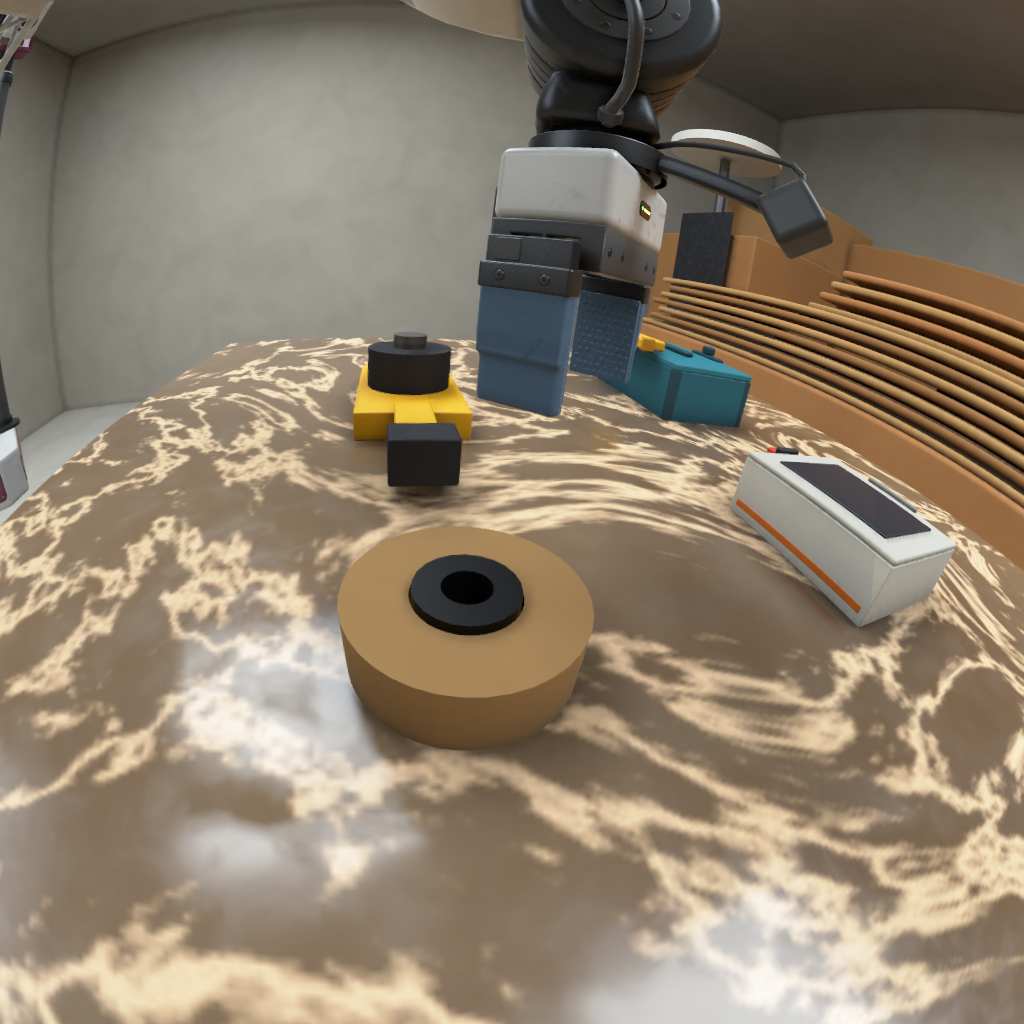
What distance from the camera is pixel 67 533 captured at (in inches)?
8.72

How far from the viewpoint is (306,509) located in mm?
293

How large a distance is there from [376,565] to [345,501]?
0.130 m

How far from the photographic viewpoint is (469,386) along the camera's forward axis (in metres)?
0.609

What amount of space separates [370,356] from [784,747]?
1.546ft

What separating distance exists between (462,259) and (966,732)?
3.382 m

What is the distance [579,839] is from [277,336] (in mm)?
3435

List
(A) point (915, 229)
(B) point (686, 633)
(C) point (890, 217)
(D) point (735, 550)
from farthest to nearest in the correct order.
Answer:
(C) point (890, 217) > (A) point (915, 229) > (D) point (735, 550) > (B) point (686, 633)

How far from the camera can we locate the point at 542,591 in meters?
0.195

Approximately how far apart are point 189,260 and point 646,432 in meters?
3.416

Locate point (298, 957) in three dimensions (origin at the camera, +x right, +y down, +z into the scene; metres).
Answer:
(-0.062, 0.130, 0.079)

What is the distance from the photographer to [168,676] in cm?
15.8

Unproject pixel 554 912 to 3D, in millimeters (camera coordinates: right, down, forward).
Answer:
(13, 125, 106)

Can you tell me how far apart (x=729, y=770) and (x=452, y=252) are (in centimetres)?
333.6

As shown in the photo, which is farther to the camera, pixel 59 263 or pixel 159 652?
pixel 59 263

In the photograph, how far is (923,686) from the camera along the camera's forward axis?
19.2cm

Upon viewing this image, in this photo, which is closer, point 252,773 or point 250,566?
point 252,773

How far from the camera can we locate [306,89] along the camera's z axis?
6.361 feet

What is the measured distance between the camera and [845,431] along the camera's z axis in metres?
0.957

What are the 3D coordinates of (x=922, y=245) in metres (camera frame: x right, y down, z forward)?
(2.754, -1.788, 1.849)

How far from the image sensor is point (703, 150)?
5.641ft

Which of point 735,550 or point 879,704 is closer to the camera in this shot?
point 879,704

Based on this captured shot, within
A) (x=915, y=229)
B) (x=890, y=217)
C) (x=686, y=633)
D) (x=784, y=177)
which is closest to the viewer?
(x=686, y=633)
